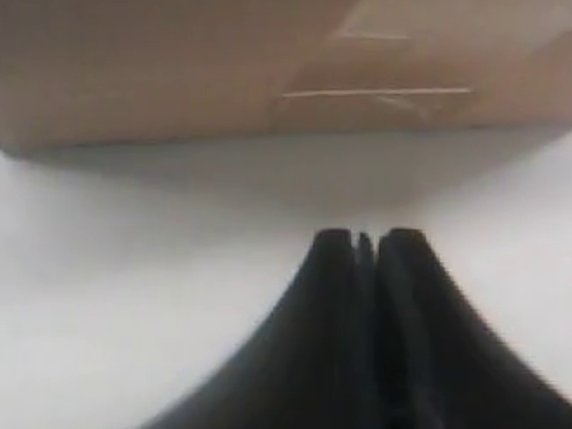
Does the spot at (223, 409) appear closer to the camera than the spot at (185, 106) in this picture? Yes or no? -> Yes.
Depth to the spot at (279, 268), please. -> 265 millimetres from the camera.
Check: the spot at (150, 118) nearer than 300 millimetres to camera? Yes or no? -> Yes.
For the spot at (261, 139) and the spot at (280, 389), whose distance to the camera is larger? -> The more distant is the spot at (261, 139).
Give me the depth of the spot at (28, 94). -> 200 millimetres from the camera.
